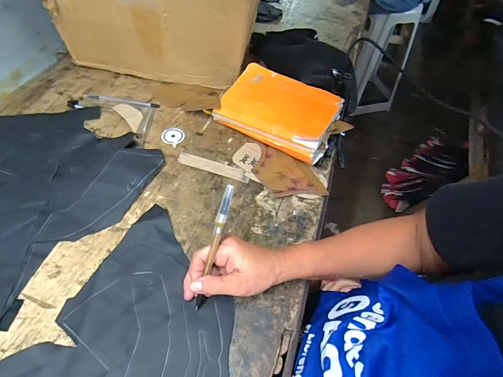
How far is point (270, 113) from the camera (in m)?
0.509
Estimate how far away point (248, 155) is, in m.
0.506
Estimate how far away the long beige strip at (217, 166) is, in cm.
48.8
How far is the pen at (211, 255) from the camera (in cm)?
32.1
